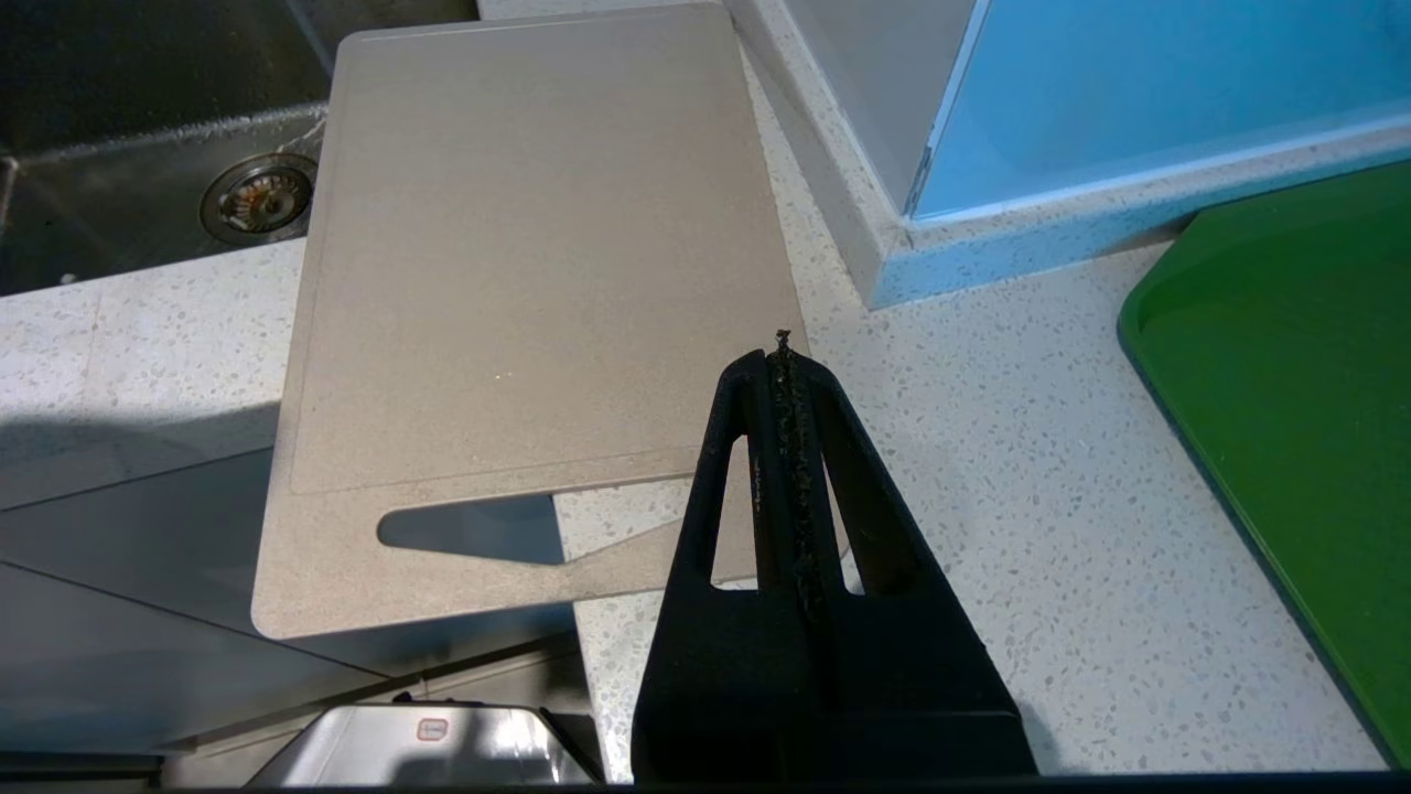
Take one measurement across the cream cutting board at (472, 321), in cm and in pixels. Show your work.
Real size: about 25.1 cm
Opposite edges: (291, 338), (796, 292)
Size in pixels = sqrt((796 - 291)^2 + (338 - 292)^2) = 507 px
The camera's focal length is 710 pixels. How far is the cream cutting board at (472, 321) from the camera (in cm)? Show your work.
Depth = focal length * real size / size in pixels = 710 * 25.1 / 507 = 35.1 cm
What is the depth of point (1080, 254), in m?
0.35
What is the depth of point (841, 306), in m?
0.35
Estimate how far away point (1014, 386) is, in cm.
32.4
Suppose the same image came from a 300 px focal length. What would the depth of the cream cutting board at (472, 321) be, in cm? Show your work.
Depth = focal length * real size / size in pixels = 300 * 25.1 / 507 = 14.9 cm
